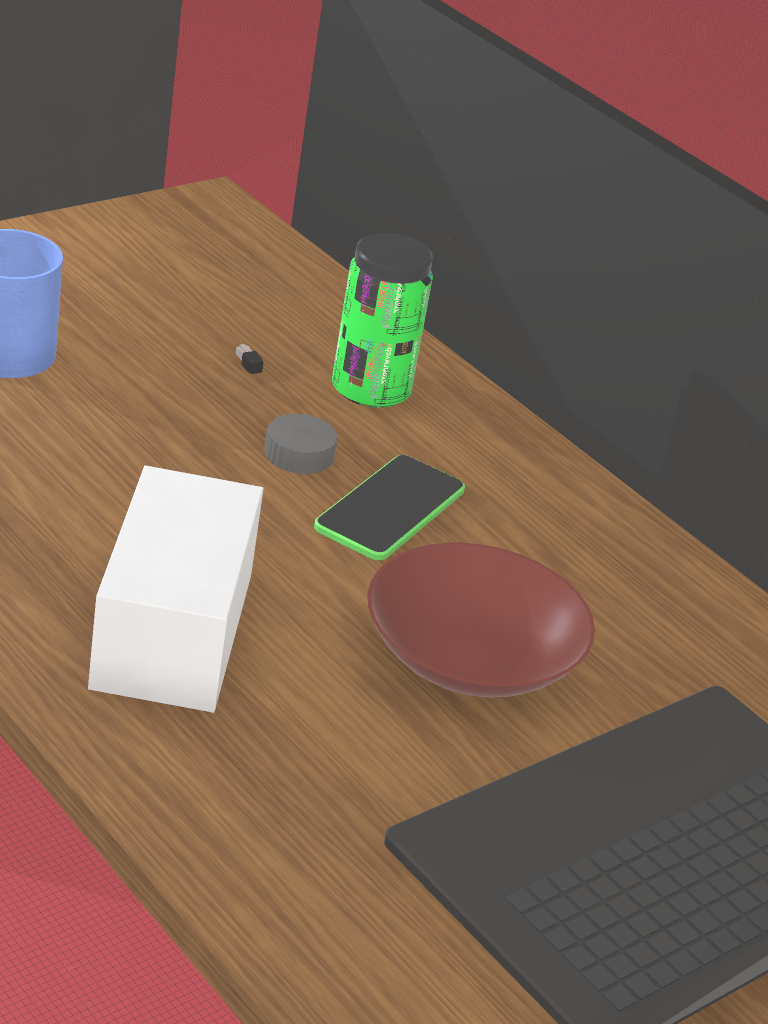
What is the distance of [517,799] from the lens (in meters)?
1.446

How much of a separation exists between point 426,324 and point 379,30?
0.299m

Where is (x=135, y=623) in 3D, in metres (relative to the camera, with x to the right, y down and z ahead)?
(-0.172, 0.077, 1.452)

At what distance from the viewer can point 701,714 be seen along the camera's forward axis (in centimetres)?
155.3

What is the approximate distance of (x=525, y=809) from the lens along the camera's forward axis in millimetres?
1439

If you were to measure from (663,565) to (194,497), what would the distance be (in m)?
0.412

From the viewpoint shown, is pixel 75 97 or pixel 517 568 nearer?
pixel 517 568

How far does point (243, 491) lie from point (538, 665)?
0.258 metres

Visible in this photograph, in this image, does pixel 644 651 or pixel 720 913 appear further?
pixel 644 651

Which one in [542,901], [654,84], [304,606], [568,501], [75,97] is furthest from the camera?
[654,84]

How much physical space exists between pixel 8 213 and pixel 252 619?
78.6cm

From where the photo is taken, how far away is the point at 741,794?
1.484 metres

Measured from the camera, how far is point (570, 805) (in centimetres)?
144.9

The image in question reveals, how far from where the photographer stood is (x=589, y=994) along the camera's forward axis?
130.8cm

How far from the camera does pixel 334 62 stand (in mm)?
2164

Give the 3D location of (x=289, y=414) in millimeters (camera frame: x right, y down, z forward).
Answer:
(-81, -83, 1787)

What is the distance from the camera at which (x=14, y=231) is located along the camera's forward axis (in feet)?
5.969
